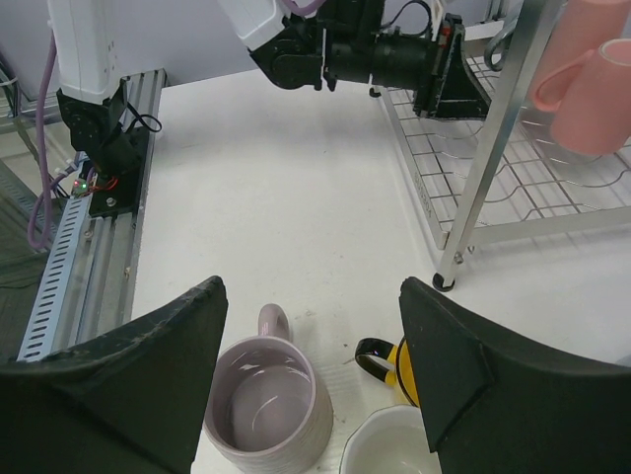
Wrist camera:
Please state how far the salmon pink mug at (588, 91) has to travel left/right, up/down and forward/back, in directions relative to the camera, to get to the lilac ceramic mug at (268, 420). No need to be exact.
Left 0.34 metres; down 0.33 metres; back 0.06 metres.
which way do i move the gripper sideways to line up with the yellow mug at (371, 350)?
Right.
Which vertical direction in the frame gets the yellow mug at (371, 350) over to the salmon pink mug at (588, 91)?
Up.
